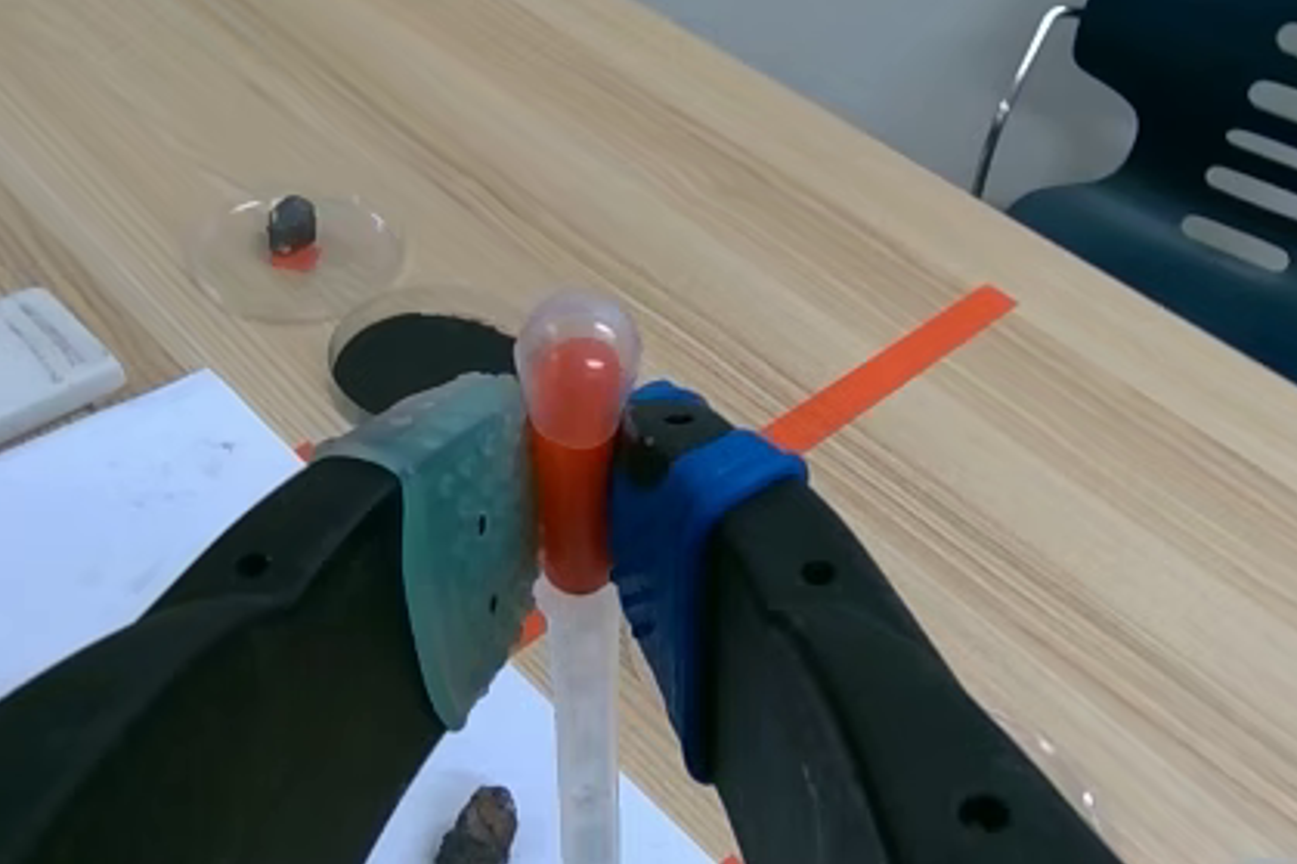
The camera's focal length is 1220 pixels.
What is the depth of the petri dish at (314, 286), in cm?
52.3
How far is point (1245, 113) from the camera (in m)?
1.128
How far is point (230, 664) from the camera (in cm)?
7.6
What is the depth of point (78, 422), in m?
0.445
